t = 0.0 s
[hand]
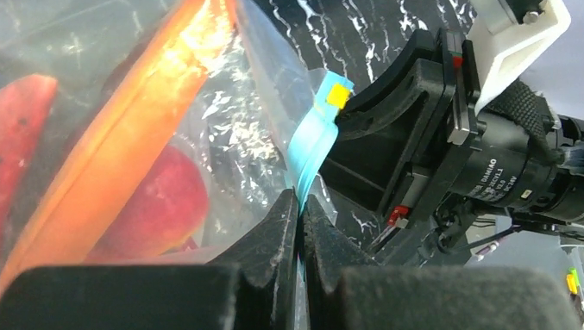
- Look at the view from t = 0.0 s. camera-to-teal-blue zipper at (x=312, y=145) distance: 13.5 centimetres.
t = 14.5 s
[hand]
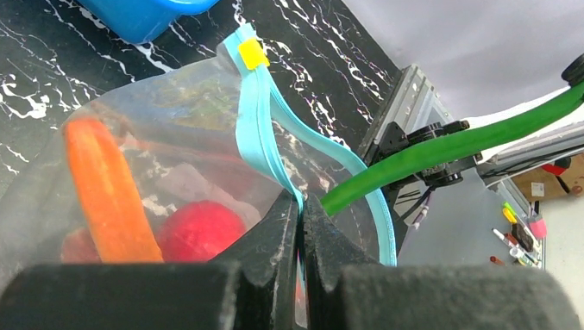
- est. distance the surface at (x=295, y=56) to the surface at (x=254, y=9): 9.2 centimetres.
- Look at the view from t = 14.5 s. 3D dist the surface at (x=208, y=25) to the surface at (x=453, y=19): 45.5 centimetres.
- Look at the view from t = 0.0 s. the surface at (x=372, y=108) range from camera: 20.0 centimetres.
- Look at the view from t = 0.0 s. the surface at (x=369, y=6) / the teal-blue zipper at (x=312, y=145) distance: 37.4 centimetres.
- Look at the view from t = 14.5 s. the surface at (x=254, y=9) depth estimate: 54.5 centimetres.
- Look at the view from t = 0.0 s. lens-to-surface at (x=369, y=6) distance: 44.7 centimetres.
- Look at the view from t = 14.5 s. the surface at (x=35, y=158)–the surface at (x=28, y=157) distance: 0.7 centimetres.
